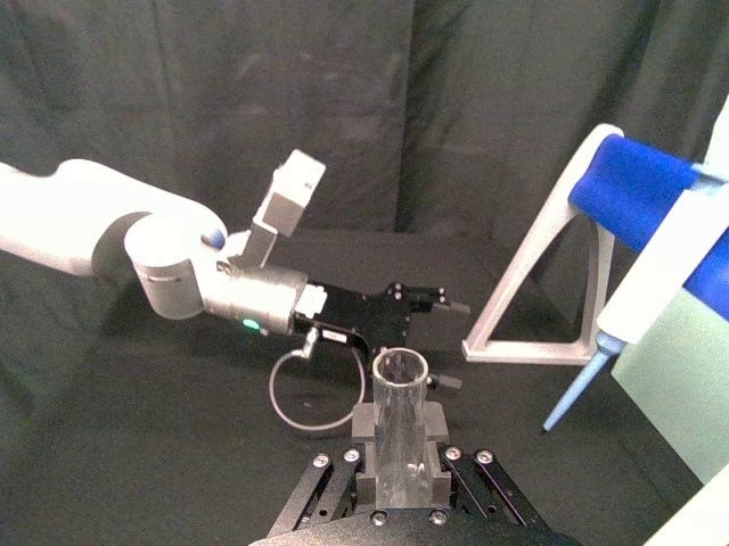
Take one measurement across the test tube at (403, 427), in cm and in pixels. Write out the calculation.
Physical size ≈ 1.5 cm
Edge pixels: (375, 428), (424, 427)
Size in the image = √((424 - 375)² + (428 - 427)²) = 49 px
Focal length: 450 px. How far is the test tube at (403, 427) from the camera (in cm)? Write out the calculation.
Depth = focal length · physical size / size in the image = 450 · 1.5 / 49 = 13.8 cm
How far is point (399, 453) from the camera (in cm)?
14.1
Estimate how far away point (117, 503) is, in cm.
34.1
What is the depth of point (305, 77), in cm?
68.7
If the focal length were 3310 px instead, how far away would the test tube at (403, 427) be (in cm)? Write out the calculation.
Depth = focal length · physical size / size in the image = 3310 · 1.5 / 49 = 101.3 cm
